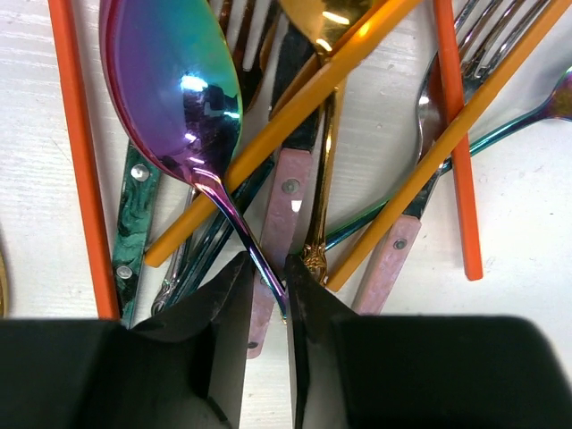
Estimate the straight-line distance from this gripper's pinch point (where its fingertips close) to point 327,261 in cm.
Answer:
2.9

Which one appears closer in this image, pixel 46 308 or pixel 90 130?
pixel 90 130

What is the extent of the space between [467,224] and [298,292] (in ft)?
0.304

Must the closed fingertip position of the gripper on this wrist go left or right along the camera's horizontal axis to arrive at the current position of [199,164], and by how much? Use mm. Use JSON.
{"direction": "left", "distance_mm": 21}

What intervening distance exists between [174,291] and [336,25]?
120 millimetres

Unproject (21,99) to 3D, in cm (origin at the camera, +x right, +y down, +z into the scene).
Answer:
(-8.6, -4.0, 11.4)

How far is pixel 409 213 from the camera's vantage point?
147 mm

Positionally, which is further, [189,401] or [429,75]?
[429,75]

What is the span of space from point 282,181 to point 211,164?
29 millimetres

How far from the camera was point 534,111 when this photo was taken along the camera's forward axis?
13.1 centimetres

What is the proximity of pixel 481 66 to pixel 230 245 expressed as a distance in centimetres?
11.6

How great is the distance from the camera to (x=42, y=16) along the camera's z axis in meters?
0.103

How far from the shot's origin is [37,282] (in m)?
0.150

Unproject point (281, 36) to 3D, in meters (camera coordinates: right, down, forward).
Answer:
(0.000, -0.059, 0.111)

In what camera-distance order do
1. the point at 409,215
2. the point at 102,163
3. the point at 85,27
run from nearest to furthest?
the point at 85,27, the point at 102,163, the point at 409,215

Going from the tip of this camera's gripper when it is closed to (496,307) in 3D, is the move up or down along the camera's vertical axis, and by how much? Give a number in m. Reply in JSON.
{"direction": "down", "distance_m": 0.033}

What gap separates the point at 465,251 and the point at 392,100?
0.078m

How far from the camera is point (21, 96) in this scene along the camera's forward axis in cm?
11.3

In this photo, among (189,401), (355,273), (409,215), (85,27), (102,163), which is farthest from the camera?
(355,273)

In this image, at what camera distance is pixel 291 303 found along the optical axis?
10.5cm

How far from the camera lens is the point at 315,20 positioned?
0.106m

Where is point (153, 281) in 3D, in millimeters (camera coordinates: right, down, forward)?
(-59, 28, 158)

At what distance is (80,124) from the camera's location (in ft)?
0.374

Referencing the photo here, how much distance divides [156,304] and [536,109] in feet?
0.574

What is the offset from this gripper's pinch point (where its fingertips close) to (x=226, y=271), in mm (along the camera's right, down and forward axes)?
(-13, 0, -31)

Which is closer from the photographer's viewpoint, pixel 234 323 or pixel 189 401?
pixel 189 401

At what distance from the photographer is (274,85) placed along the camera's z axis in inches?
4.63
